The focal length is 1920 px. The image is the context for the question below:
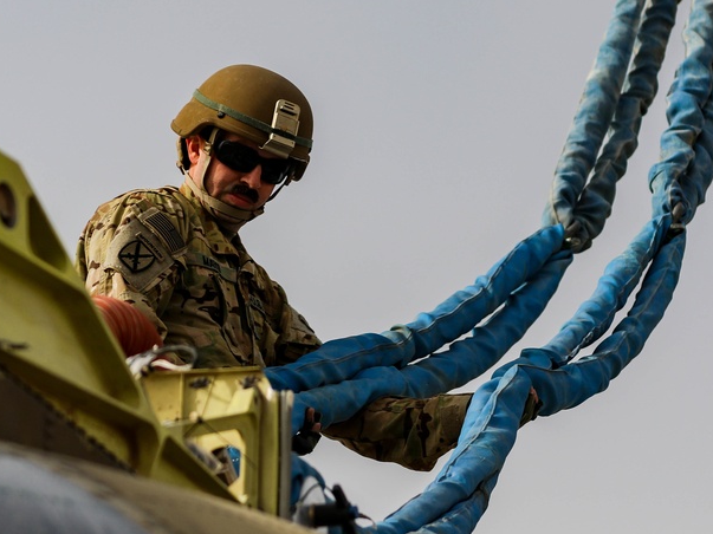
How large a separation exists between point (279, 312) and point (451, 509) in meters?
1.72

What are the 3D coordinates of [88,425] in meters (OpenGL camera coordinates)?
(-0.67, -0.40, -4.77)

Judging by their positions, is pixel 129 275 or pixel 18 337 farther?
pixel 129 275

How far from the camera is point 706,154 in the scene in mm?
10632

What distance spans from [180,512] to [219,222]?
18.0 feet

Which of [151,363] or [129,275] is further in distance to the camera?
[129,275]

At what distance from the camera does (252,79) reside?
8.90 m

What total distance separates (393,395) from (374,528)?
4.69 ft

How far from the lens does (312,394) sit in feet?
26.6

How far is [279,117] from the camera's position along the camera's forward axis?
8835 mm

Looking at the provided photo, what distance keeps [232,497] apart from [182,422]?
43 centimetres

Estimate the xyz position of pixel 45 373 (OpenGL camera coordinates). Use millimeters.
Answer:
(-723, -249, -4462)

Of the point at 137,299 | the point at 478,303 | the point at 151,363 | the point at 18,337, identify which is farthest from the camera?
the point at 478,303

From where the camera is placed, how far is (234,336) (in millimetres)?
8414

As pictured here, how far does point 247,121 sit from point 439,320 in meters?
1.31

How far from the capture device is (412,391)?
862 centimetres

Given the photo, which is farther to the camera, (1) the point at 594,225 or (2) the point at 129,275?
(1) the point at 594,225

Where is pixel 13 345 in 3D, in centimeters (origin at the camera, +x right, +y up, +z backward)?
(-76, -17, -427)

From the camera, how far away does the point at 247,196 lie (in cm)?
878

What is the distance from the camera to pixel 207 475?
522cm

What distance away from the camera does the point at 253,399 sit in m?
5.79

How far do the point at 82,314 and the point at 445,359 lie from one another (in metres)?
4.29

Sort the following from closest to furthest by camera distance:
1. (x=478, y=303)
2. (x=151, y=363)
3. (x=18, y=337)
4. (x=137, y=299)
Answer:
1. (x=18, y=337)
2. (x=151, y=363)
3. (x=137, y=299)
4. (x=478, y=303)
